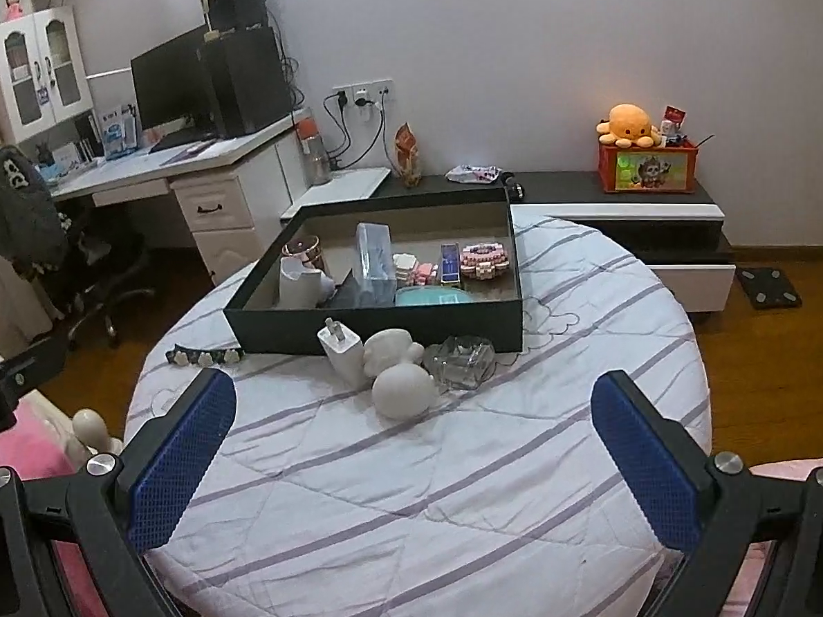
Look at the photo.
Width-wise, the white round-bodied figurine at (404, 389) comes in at 0.048 m.
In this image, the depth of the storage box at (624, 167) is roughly 1.230 m.
